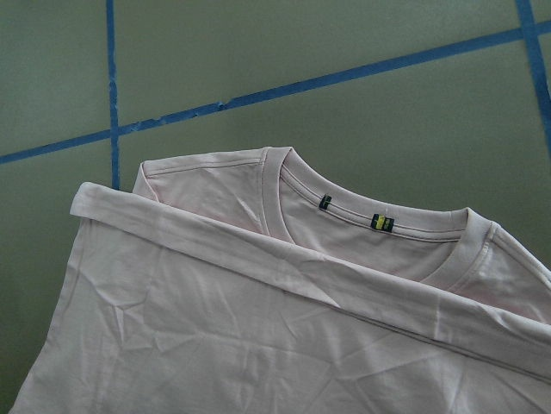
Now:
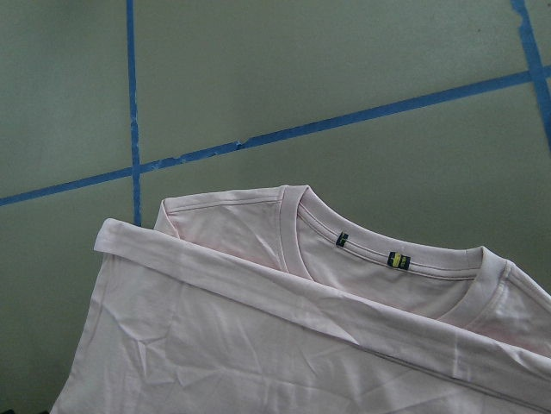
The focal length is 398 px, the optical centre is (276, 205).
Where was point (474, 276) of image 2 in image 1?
[459, 238]
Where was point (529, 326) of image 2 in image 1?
[512, 288]
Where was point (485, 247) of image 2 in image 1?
[471, 209]
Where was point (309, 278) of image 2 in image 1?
[291, 241]
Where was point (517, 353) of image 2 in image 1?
[500, 315]
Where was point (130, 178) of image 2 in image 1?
[108, 140]
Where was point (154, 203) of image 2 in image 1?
[133, 166]
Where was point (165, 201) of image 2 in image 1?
[144, 164]
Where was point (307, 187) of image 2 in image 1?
[291, 149]
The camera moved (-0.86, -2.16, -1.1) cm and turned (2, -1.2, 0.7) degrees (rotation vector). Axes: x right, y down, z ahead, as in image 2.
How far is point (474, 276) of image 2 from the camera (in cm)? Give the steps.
Match in image 1: (459, 238)
Lens distortion: small
Corrected for the turn = (459, 238) rotated by (-2, 1.2, -0.7) degrees = (470, 250)
Disparity in y = 250 - 276 = -26 px
Pixels from centre = 250 - 205 = 45 px
Depth = (focal length × move down - pixels from centre × move ahead) / disparity = (398 × (-2.16) - 45 × (-1.1)) / (-26) = (-859.68 - (-49.5)) / (-26) = -810.18 / (-26) = 31.2 cm
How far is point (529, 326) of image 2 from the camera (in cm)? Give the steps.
Match in image 1: (512, 288)
Lens distortion: small
Corrected for the turn = (512, 288) rotated by (-2, 1.2, -0.7) degrees = (526, 301)
Disparity in y = 301 - 326 = -25 px
Pixels from centre = 301 - 205 = 96 px
Depth = (focal length × move down - pixels from centre × move ahead) / disparity = (398 × (-2.16) - 96 × (-1.1)) / (-25) = (-859.68 - (-105.6)) / (-25) = -754.08 / (-25) = 30.2 cm
